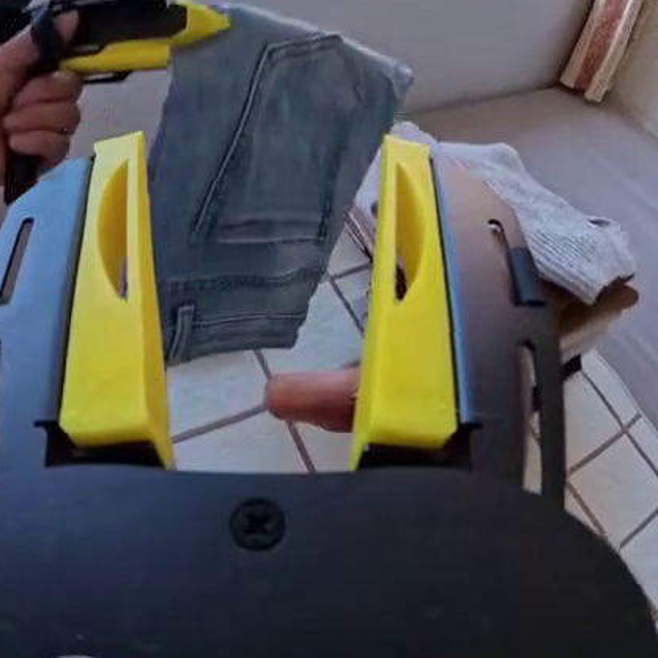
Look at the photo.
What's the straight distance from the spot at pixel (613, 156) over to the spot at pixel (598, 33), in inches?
24.3 in
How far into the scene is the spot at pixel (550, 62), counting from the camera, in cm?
168.8 cm
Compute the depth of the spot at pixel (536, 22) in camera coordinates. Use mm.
1450 mm
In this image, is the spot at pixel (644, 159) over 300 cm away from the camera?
nope
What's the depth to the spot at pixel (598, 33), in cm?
154.3 cm
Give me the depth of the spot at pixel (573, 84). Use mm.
1752 mm
